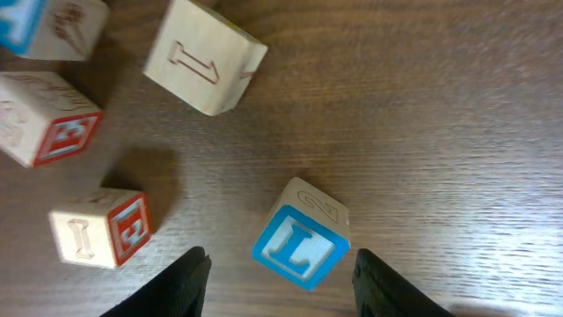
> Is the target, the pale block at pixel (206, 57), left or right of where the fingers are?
Left
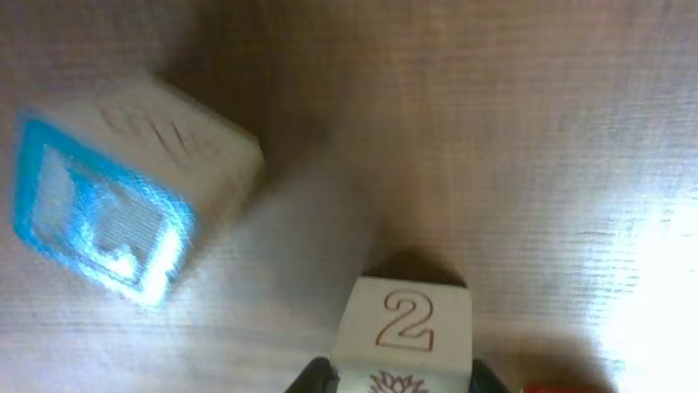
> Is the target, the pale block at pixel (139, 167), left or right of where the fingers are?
Left
